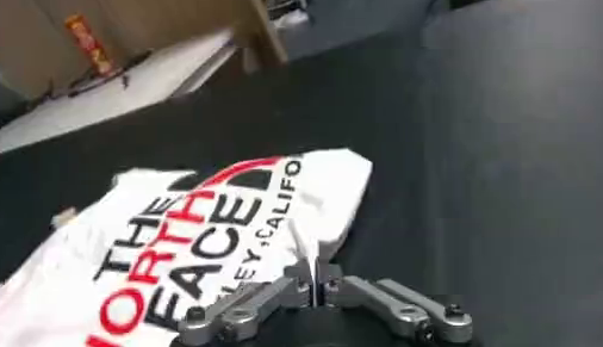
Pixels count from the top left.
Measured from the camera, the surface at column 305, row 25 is 4.332 m away.
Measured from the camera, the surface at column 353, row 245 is 0.244 m away.
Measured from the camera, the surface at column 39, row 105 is 1.452 m away.
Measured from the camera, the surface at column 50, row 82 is 1.900 m away.
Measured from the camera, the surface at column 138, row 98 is 0.878 m away.
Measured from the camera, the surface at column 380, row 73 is 0.444 m away.
